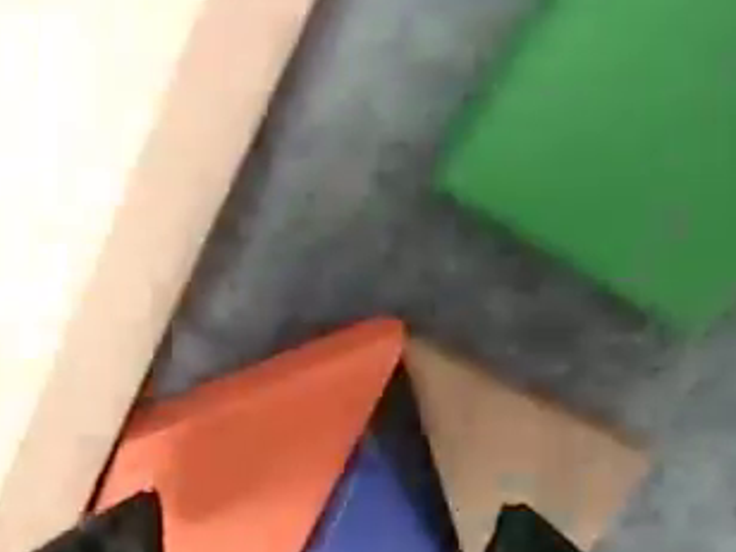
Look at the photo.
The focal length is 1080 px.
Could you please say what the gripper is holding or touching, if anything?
Unclear; its tips are by coloured pieces
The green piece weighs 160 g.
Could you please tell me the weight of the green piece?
The green piece weighs 160 g.
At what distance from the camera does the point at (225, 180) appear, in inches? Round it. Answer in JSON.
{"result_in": 4}
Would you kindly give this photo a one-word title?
Shapes
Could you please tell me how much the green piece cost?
Can't tell from the photo
